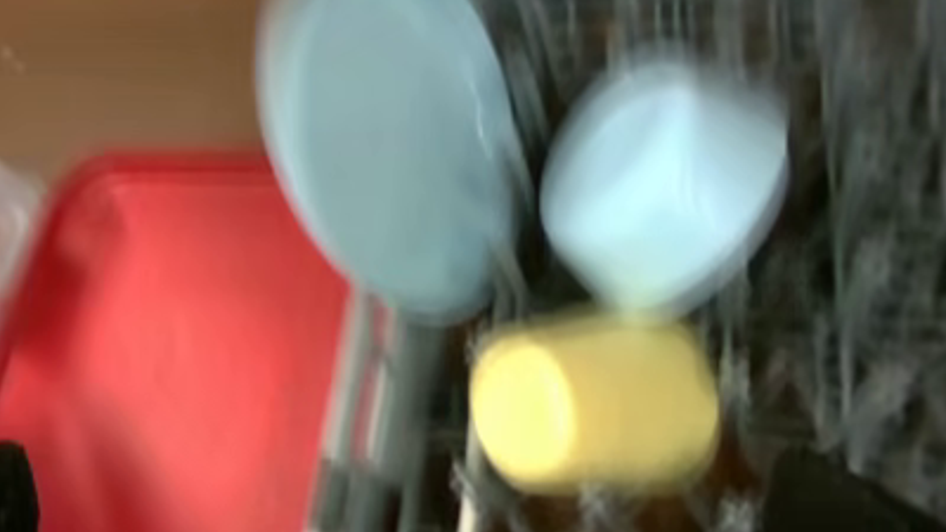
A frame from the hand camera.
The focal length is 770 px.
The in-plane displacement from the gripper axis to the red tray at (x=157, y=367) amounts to 0.160 meters left and 0.233 meters down.
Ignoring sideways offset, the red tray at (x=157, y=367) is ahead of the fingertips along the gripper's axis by 0.334 meters.
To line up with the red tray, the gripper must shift left.
